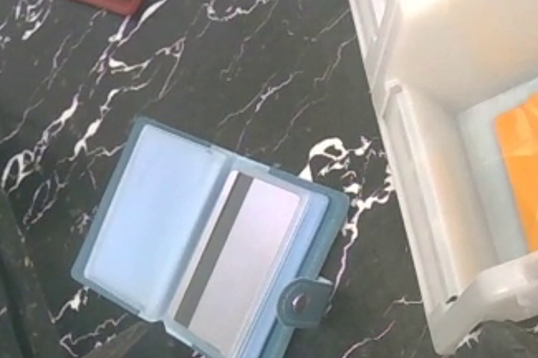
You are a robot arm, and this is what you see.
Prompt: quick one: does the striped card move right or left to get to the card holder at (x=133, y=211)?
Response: left

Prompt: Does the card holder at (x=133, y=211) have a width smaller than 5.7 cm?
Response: Nope

